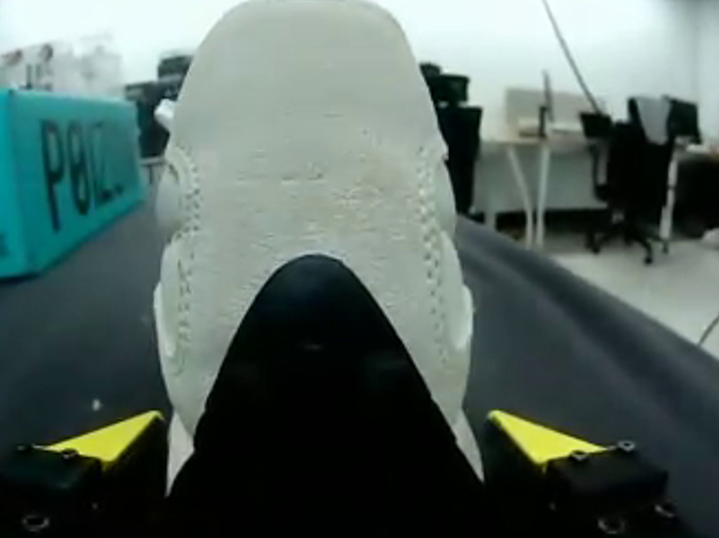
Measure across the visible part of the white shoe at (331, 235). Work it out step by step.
Real size ≈ 5.5 cm
Opposite edges: (168, 244), (451, 229)
Size in pixels = √((451 − 168)² + (244 − 229)²) = 283 px
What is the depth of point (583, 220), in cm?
355.0
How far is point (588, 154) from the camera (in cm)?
333.1
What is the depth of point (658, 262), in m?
2.620
